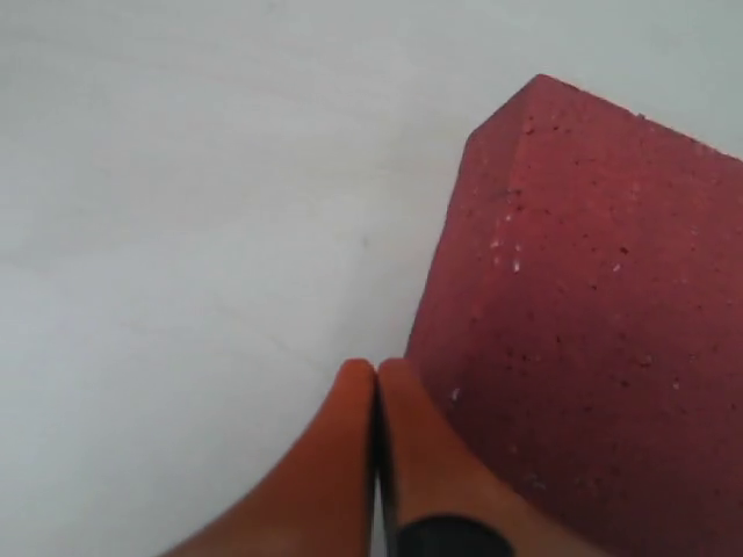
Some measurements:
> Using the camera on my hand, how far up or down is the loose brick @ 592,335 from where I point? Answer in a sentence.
In the gripper frame, the loose brick @ 592,335's up/down displacement from the approach line is 0.6 cm up.
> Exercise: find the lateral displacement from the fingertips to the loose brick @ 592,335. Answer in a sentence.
The TCP must translate sideways to align with the loose brick @ 592,335, by 5.1 cm to the right.
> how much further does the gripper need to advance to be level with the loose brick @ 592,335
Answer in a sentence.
For the fingertips to be even with the loose brick @ 592,335, the arm must advance 1.9 cm.
